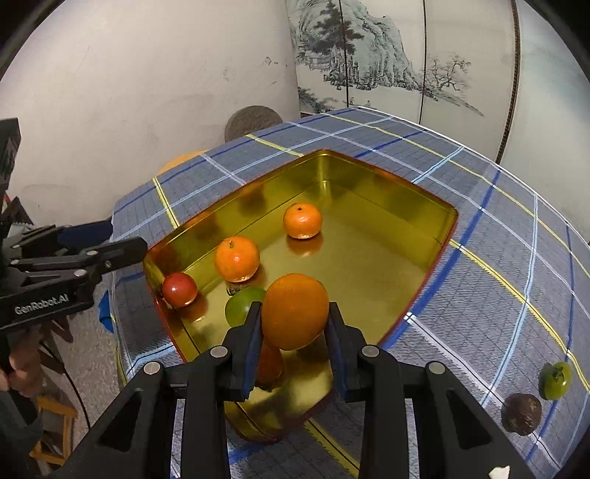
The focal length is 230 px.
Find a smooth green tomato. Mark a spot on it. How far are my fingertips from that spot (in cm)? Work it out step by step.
Where the fingertips would meet: at (294, 312), depth ≈ 12.9 cm
Smooth green tomato: at (242, 306), depth ≈ 14.7 cm
Ahead = object depth - fingertip depth = 14.7 - 12.9 = 1.8 cm
Right of the fingertips ≈ -3.5 cm
Down from the fingertips ≈ 0.2 cm
Distance = √(ahead² + right² + down²) = √(1.8² + (-3.5)² + 0.2²) = 3.9 cm
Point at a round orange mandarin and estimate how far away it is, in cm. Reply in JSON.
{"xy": [295, 311], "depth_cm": 9.6}
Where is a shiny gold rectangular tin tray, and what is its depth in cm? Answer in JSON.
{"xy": [402, 206], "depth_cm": 21.7}
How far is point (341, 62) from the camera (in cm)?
97.6
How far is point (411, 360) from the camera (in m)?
0.136
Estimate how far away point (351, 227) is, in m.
0.227
